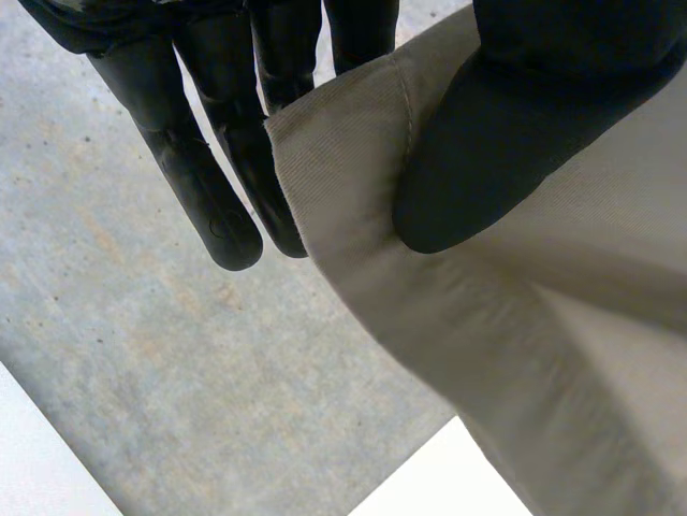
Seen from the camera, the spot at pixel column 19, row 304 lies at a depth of 644 millimetres.
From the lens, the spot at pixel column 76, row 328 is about 653 millimetres away.
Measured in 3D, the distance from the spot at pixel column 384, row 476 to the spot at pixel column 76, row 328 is 552 millimetres.
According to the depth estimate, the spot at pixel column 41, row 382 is 639 millimetres from the camera.
